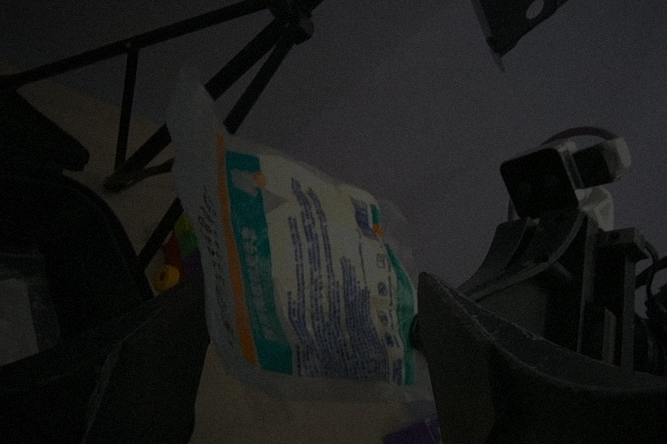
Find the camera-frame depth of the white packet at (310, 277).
14 cm
